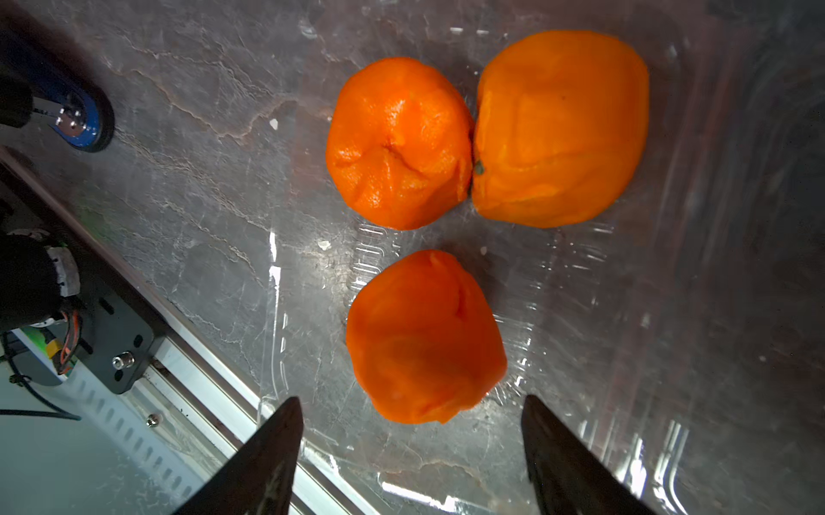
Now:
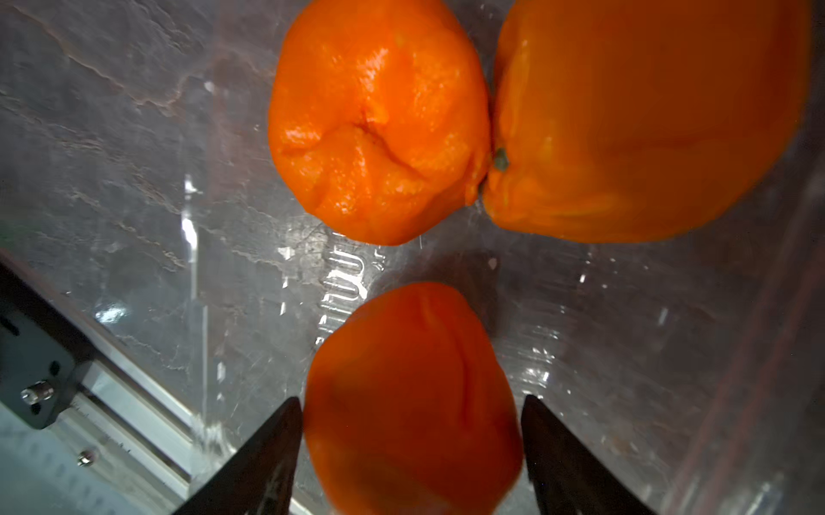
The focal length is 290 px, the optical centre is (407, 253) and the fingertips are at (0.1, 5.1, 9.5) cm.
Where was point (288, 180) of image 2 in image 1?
[338, 183]
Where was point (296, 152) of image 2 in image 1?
[345, 164]
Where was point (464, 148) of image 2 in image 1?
[452, 158]
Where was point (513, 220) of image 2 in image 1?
[490, 208]
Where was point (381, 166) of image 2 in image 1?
[400, 172]
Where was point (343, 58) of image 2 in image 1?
[377, 105]
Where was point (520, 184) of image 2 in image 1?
[490, 181]
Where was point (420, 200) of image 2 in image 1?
[426, 193]
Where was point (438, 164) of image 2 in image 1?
[436, 169]
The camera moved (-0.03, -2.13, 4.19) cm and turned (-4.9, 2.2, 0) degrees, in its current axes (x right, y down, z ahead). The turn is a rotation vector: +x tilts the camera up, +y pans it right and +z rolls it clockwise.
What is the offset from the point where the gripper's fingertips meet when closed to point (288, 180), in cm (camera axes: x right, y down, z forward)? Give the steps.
In image 1: (338, 183)
Lens distortion: small
With the camera's turn undone = (338, 183) rotated by (4.9, -2.2, 0) degrees = (324, 155)
Disparity in x = 324 - 288 = 36 px
Pixels from centre = 324 - 407 = -83 px
Depth = (focal length × move right - pixels from centre × move ahead) / disparity = (290 × (-0.03) - (-83) × 4.19) / 36 = (-8.7 - (-347.77)) / 36 = 339.07 / 36 = 9.4 cm
Right of the camera ≈ -3.9 cm
Down from the camera ≈ -2.2 cm
From the fingertips = (right, down, depth) - fingertips = (-3.9, -2.2, 9.4) - (0.1, 5.1, 9.5) = (-4.0, -7.3, -0.1) cm
Between the fingers? no
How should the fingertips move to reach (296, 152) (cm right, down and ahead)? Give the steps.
In image 1: (345, 164)
Lens distortion: small
With the camera's turn undone = (345, 164) rotated by (4.9, -2.2, 0) degrees = (331, 135)
Disparity in x = 331 - 296 = 35 px
Pixels from centre = 331 - 407 = -76 px
Depth = (focal length × move right - pixels from centre × move ahead) / disparity = (290 × (-0.03) - (-76) × 4.19) / 35 = (-8.7 - (-318.44)) / 35 = 309.74 / 35 = 8.8 cm
Right of the camera ≈ -3.4 cm
Down from the camera ≈ -2.9 cm
From the fingertips = (right, down, depth) - fingertips = (-3.4, -2.9, 8.8) - (0.1, 5.1, 9.5) = (-3.5, -8.0, -0.7) cm
Between the fingers? no
